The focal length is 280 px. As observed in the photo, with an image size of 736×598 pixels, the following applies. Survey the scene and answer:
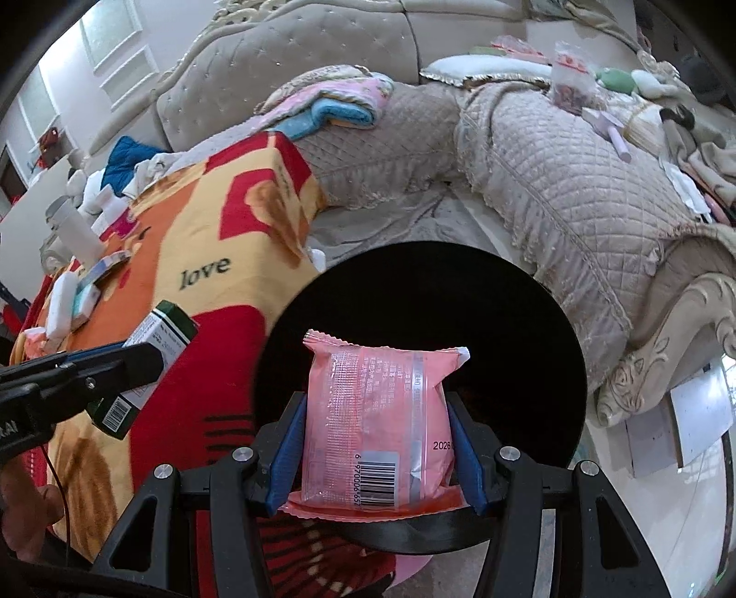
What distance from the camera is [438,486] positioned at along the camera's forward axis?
83mm

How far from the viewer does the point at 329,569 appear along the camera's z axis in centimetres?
12.9

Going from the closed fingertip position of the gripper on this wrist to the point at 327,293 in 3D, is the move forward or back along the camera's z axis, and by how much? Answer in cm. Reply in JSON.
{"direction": "forward", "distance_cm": 7.9}

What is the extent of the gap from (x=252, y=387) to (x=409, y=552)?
12.5 centimetres

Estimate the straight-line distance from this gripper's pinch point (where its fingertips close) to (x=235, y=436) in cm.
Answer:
8.0

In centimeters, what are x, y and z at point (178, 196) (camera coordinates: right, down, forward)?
(-31.5, -21.5, 35.2)

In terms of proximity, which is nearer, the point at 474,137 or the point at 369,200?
the point at 474,137

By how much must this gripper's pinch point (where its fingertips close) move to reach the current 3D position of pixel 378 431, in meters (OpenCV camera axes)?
(0.002, -0.001, -0.037)

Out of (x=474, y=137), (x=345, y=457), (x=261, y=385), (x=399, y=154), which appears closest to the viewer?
(x=345, y=457)

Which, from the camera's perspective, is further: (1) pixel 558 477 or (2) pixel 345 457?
(2) pixel 345 457

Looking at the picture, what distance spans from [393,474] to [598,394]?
0.699 meters

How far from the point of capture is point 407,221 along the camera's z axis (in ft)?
3.124

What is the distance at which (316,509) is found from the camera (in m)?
0.085

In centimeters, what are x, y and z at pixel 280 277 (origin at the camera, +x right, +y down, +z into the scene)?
(-7.8, -4.3, 23.6)

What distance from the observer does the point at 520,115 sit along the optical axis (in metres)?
0.555

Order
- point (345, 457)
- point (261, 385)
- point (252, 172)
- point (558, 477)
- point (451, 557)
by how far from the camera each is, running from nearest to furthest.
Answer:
point (558, 477) → point (345, 457) → point (261, 385) → point (252, 172) → point (451, 557)

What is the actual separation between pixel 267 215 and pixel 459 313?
20.5 centimetres

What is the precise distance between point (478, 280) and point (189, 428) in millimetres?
221

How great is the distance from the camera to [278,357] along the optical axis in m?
0.180

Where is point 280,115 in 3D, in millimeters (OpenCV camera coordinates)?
(-304, -721, 732)

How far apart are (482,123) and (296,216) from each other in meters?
0.739

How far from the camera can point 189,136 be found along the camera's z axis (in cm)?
109.3

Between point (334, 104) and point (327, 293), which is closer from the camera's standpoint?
point (327, 293)

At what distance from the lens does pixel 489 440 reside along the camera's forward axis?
0.270ft

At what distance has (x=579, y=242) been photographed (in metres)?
0.442

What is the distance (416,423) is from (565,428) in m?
0.103

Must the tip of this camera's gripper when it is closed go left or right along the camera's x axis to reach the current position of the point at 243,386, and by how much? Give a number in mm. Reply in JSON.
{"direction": "left", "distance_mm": 77}
